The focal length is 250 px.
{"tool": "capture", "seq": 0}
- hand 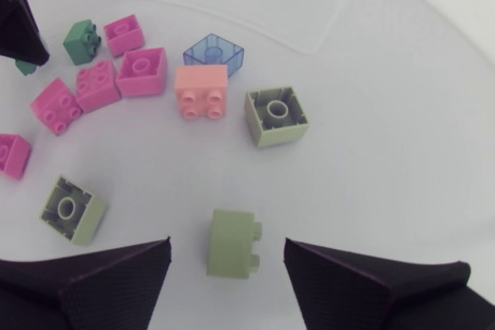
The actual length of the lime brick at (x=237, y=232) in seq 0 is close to 3.1 centimetres.
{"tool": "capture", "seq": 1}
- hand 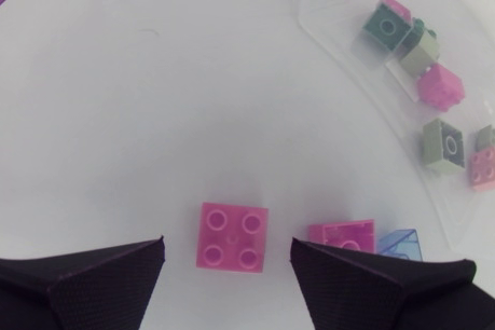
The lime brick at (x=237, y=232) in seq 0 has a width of 2.1 centimetres.
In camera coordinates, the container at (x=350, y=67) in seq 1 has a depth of 15.0 centimetres.
